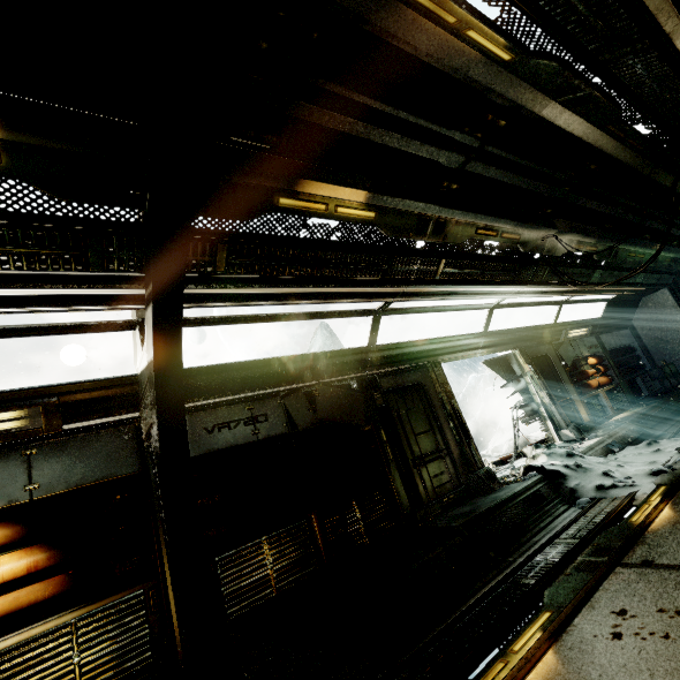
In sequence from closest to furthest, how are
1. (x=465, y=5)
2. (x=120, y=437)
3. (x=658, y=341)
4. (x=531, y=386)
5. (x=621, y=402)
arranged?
(x=465, y=5)
(x=120, y=437)
(x=531, y=386)
(x=621, y=402)
(x=658, y=341)

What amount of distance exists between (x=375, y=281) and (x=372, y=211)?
102 cm

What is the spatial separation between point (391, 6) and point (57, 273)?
3.38 metres

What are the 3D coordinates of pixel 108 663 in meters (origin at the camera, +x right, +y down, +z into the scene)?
(-2.38, 3.33, 3.82)

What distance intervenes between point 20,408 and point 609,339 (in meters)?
16.6

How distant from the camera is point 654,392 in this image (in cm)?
1377

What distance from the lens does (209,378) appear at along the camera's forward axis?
5117mm

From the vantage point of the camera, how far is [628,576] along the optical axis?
11.7 feet

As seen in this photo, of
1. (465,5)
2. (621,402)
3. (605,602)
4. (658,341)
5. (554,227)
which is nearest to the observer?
(465,5)

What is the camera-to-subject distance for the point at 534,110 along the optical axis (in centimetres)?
400

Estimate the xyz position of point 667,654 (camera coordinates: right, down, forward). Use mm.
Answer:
(2246, 2151, 2501)

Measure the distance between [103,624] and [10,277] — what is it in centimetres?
363

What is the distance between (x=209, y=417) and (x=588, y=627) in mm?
4637

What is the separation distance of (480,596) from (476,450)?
3529 mm

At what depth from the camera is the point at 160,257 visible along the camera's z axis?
3.21 m

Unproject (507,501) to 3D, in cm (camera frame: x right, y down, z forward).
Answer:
(280, 270, 612)

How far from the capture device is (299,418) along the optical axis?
5.87 m

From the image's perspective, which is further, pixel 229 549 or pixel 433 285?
pixel 433 285

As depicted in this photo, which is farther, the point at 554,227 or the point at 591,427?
the point at 591,427

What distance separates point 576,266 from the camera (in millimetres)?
8790

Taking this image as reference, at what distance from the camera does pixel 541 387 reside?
9.60 meters

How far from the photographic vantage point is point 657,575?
3.41m

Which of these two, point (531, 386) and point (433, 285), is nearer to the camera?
point (433, 285)
